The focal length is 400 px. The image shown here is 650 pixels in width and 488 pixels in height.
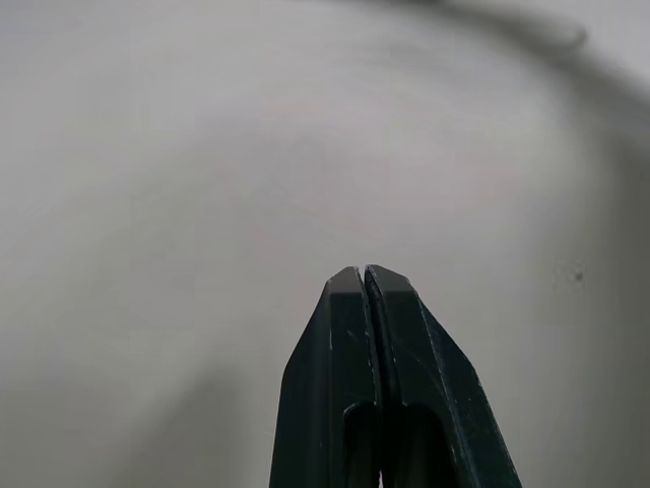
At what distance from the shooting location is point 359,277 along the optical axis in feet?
0.286

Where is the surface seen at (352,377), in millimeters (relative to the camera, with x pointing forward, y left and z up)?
(60, -4, -20)

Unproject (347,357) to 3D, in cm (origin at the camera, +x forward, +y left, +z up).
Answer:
(6.3, -0.4, -1.8)

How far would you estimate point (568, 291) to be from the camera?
165 millimetres

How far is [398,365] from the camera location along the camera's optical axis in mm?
62

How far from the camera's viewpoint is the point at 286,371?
6.6 centimetres

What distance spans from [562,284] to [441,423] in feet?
0.455

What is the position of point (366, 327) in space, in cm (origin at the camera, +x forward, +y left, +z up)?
(6.8, -0.7, -1.4)

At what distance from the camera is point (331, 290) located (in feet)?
0.256

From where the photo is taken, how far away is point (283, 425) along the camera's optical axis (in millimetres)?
58

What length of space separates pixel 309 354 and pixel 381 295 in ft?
0.060

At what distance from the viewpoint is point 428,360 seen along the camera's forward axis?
64 millimetres

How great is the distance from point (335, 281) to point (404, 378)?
28 millimetres

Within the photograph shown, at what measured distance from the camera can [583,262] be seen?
17.6 cm

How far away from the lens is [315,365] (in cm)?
6.4

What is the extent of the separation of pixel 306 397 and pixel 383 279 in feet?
0.101
